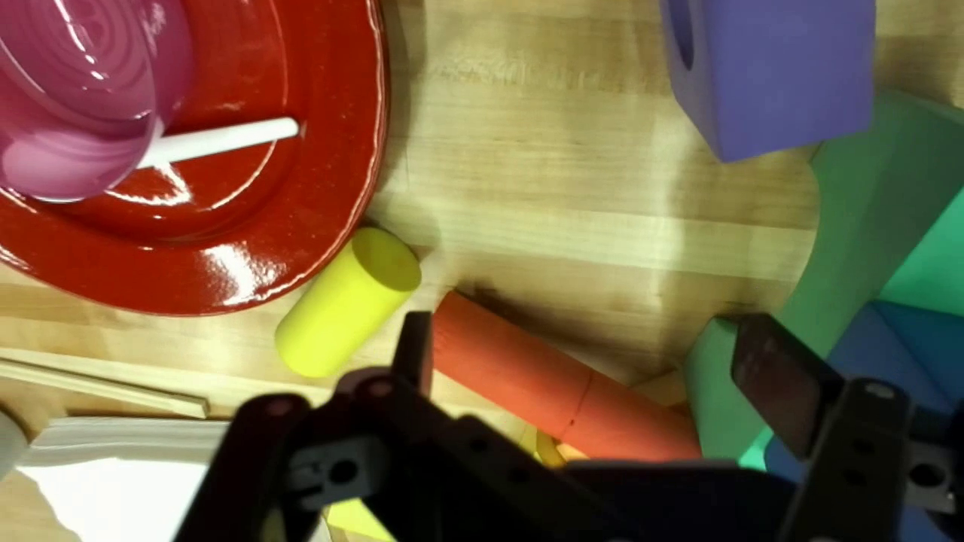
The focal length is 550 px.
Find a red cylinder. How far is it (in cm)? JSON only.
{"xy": [542, 376], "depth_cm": 24.9}
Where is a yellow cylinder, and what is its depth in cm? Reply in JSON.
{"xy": [346, 301], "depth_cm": 24.4}
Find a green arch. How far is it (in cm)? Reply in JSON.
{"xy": [858, 202], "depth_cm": 18.4}
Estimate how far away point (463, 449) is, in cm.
8.8
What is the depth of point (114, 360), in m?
0.344
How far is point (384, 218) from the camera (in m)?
0.262
